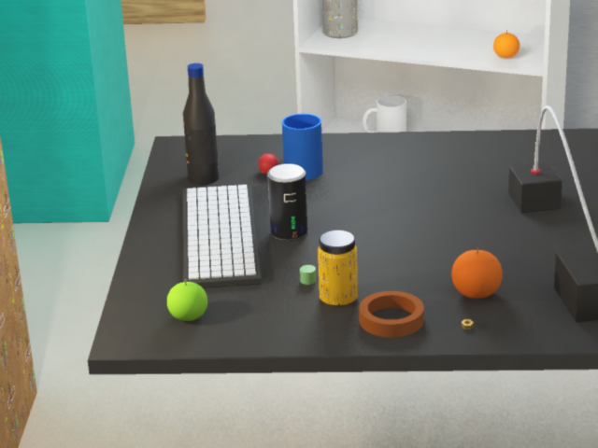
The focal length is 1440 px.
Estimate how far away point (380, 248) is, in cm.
250.3
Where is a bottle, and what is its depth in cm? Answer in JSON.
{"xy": [200, 131], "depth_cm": 270.0}
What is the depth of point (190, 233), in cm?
254.1
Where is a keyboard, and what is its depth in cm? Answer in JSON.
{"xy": [220, 236], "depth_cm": 253.4}
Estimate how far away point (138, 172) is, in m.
4.303
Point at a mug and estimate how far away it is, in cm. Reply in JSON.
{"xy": [303, 143], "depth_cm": 271.8}
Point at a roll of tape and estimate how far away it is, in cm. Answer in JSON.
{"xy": [395, 325], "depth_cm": 223.7}
